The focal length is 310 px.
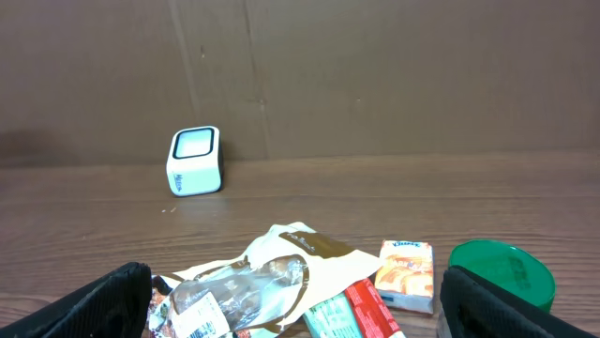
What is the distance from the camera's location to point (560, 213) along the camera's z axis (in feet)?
1.29

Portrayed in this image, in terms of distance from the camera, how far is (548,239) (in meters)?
0.35

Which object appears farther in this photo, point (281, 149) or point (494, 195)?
point (281, 149)

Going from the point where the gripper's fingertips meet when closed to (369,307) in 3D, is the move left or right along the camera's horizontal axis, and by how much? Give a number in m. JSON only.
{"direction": "right", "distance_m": 0.063}

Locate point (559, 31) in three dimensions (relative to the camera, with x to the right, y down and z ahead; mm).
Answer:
(420, -218, 484)

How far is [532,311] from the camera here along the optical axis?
0.07 metres

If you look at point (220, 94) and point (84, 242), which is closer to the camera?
point (84, 242)

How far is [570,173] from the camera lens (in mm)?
478

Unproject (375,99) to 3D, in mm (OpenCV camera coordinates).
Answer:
(147, -129, 570)

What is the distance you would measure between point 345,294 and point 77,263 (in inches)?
14.08

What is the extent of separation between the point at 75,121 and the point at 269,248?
2.044ft

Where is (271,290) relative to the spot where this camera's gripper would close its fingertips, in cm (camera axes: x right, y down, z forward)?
(-2.5, 8.5, 20.1)

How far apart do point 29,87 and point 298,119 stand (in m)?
0.61

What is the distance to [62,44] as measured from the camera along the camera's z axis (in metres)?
0.62

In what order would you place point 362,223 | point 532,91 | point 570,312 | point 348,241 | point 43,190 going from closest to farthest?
1. point 570,312
2. point 348,241
3. point 362,223
4. point 532,91
5. point 43,190

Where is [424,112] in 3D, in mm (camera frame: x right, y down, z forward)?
(237, -104, 567)

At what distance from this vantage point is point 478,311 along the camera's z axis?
0.07m

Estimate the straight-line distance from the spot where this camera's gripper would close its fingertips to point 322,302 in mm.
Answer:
206

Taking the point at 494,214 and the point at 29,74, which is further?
the point at 29,74

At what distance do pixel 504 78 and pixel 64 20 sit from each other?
839 mm

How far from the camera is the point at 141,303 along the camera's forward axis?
0.297 feet

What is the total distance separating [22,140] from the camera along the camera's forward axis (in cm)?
73.9

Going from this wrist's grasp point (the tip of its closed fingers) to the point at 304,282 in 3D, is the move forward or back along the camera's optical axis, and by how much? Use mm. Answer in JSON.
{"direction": "forward", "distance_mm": 200}

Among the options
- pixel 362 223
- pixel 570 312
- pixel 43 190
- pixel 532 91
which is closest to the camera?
pixel 570 312

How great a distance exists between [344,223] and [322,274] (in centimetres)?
13.2

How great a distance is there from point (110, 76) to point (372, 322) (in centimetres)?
67.6

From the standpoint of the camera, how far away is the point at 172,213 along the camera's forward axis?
490 mm
